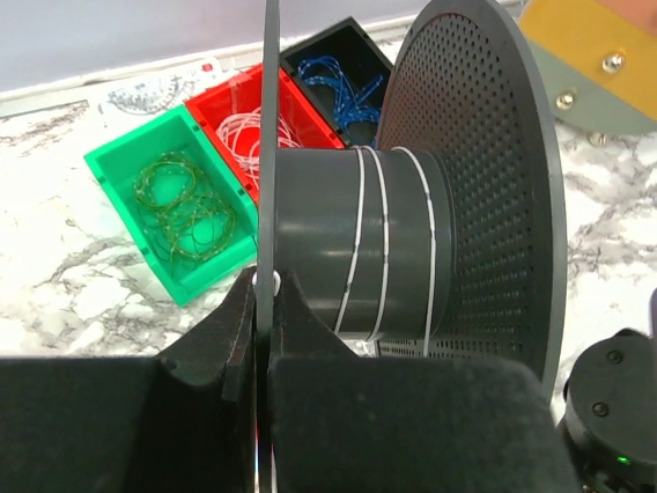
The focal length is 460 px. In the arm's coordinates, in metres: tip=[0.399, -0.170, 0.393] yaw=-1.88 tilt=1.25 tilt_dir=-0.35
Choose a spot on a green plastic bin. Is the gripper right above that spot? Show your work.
Green plastic bin: at (118, 162)
Where the gripper would land: (241, 362)
Offset right in the picture ~ -0.144 m
Offset up in the picture ~ 0.205 m
Picture right, in the arm's axes = (cos(yaw), sin(yaw)) = (cos(-1.88), sin(-1.88)) = (-0.304, -0.953)
Picture up, in the arm's axes = (-sin(yaw), cos(yaw)) = (0.953, -0.304)
Move = offset right * picture right + offset up * picture up = -0.144 * (-0.304, -0.953) + 0.205 * (0.953, -0.304) = (0.239, 0.075) m
Target = tip + move = (0.399, -0.170) + (0.239, 0.075) = (0.638, -0.095) m
Length of the move = sqrt(0.239**2 + 0.075**2) = 0.250 m
Lined up (within 0.02 m)? 0.250 >= 0.02, so no
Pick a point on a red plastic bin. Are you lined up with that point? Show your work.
Red plastic bin: at (238, 94)
Where the gripper would land: (241, 362)
Offset right in the picture ~ -0.017 m
Offset up in the picture ~ 0.296 m
Picture right, in the arm's axes = (cos(yaw), sin(yaw)) = (cos(-1.88), sin(-1.88)) = (-0.304, -0.953)
Picture up, in the arm's axes = (-sin(yaw), cos(yaw)) = (0.953, -0.304)
Move = offset right * picture right + offset up * picture up = -0.017 * (-0.304, -0.953) + 0.296 * (0.953, -0.304) = (0.287, -0.074) m
Target = tip + move = (0.399, -0.170) + (0.287, -0.074) = (0.686, -0.244) m
Length of the move = sqrt(0.287**2 + (-0.074)**2) = 0.296 m
Lined up (within 0.02 m)? 0.296 >= 0.02, so no
